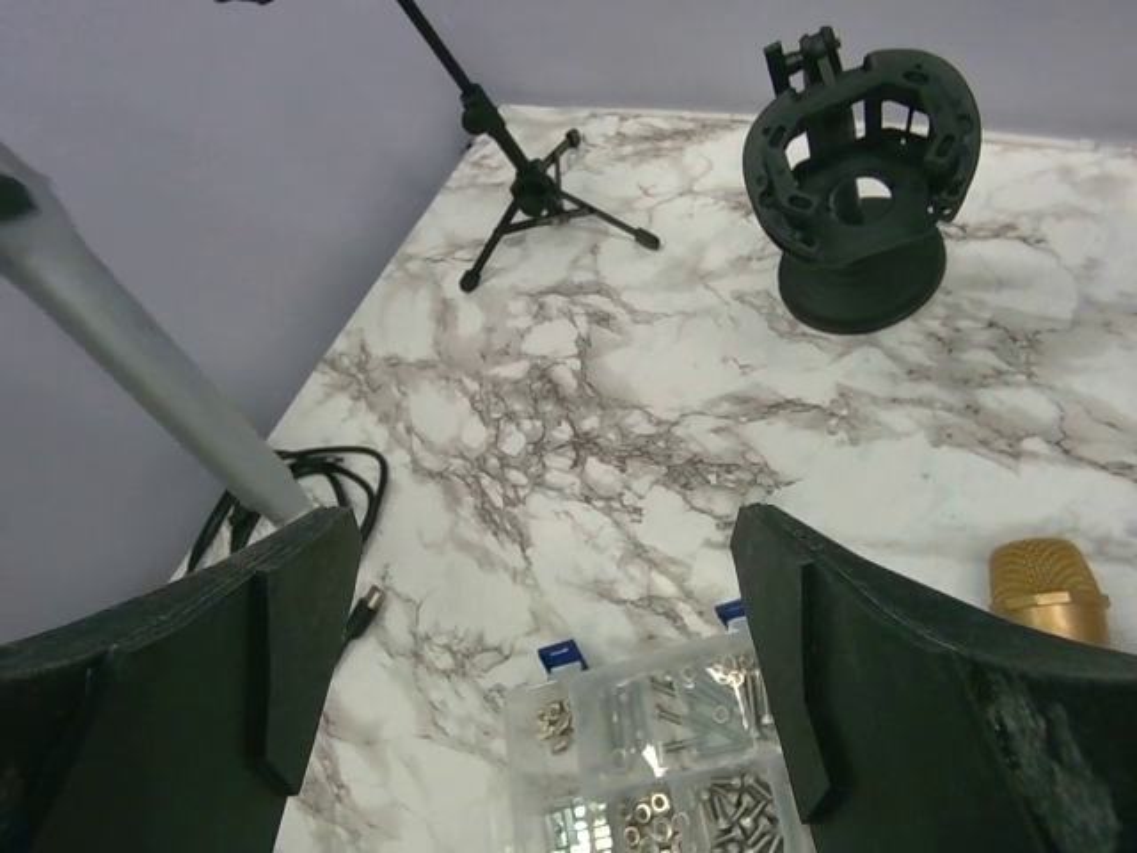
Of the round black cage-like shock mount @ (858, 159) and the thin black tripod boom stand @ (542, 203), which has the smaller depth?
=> round black cage-like shock mount
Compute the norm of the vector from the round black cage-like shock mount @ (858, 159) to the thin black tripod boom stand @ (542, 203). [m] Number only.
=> 0.311
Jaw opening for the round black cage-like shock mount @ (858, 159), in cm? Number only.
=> 10.4
